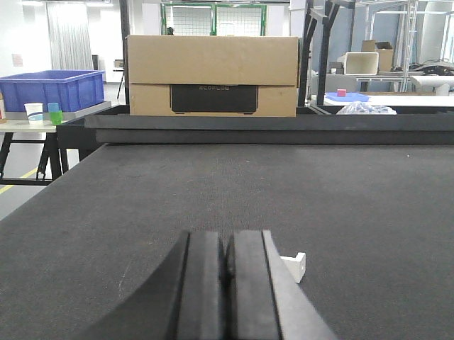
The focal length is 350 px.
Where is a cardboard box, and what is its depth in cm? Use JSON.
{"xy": [185, 76], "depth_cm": 93.2}
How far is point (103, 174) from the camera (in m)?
0.72
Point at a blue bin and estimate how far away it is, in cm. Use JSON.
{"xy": [78, 90], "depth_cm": 155.6}
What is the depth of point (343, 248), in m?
0.45
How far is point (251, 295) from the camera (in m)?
0.08
